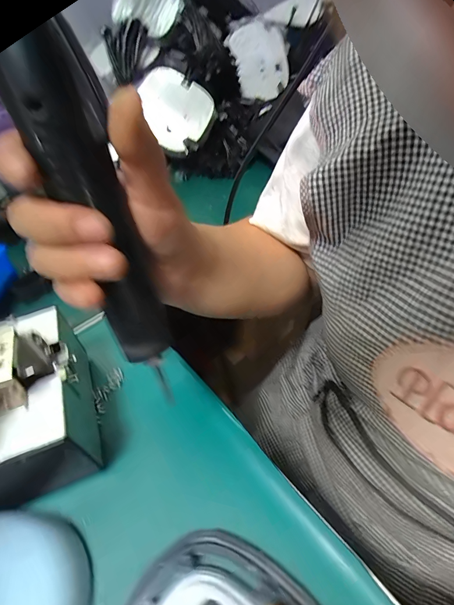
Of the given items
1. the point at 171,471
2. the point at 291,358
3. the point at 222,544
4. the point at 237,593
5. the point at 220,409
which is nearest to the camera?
the point at 237,593

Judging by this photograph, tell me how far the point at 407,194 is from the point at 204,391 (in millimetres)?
234

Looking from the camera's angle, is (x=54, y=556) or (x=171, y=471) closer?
(x=54, y=556)

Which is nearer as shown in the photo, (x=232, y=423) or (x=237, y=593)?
(x=237, y=593)

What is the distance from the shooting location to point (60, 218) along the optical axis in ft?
0.496

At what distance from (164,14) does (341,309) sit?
61.5 centimetres

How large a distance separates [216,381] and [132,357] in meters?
0.661

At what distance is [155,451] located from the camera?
28.6 centimetres

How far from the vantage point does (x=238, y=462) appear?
29.1cm

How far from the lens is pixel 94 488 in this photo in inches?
10.24

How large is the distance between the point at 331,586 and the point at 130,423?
0.635ft

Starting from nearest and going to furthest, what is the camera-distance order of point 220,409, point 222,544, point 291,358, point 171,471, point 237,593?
1. point 237,593
2. point 222,544
3. point 171,471
4. point 220,409
5. point 291,358

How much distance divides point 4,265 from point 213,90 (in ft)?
1.405

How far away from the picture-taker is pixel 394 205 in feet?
0.718

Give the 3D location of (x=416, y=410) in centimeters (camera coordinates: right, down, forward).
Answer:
(13.1, 7.5, 22.5)

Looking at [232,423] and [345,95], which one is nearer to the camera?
[345,95]

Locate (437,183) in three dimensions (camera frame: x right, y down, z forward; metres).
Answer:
(0.124, -0.070, 0.191)

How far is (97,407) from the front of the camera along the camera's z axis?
307 millimetres

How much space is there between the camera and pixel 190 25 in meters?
0.541

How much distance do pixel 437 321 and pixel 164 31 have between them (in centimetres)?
64.0

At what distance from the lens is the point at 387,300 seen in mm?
228

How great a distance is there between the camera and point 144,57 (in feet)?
1.897

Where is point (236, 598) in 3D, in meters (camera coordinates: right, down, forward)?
(0.006, 0.182, 0.200)
